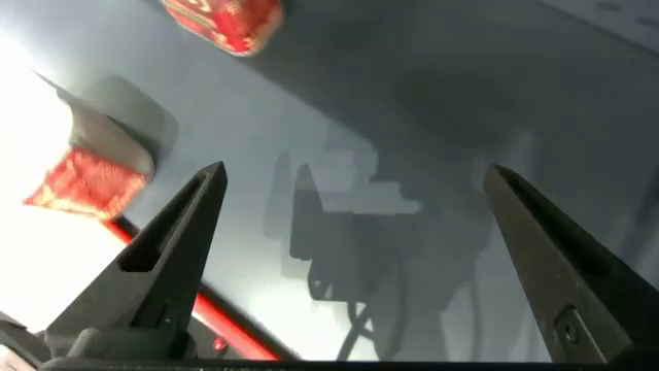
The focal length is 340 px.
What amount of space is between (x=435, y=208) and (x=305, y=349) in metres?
0.114

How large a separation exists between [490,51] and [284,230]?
0.606 feet

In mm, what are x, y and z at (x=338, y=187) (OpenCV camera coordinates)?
(5, 1, 217)

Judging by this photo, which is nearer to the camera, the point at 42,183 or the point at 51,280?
the point at 42,183

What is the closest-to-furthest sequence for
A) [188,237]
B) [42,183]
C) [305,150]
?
[188,237], [42,183], [305,150]

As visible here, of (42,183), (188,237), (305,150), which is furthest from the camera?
(305,150)

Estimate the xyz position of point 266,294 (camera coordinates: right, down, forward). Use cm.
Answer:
(-3.9, 6.5, 20.5)

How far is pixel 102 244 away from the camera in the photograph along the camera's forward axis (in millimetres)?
218

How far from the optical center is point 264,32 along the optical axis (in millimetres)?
237

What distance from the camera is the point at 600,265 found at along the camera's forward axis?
7.8 centimetres

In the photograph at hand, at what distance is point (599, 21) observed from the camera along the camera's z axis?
0.224m

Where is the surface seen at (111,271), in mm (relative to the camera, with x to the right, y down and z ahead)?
(-49, 19, 76)

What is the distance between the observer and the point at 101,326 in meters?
0.064

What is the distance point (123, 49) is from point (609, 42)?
346mm

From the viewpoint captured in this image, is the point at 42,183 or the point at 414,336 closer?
the point at 42,183

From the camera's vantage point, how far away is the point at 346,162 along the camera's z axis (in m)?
0.220

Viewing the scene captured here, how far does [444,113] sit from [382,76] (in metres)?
0.049

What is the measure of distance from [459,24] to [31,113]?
25.9cm

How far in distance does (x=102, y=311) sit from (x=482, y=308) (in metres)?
0.188

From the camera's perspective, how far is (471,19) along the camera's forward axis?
239mm

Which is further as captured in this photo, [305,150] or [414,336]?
[305,150]

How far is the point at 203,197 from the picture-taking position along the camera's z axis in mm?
102

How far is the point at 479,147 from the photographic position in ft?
0.708
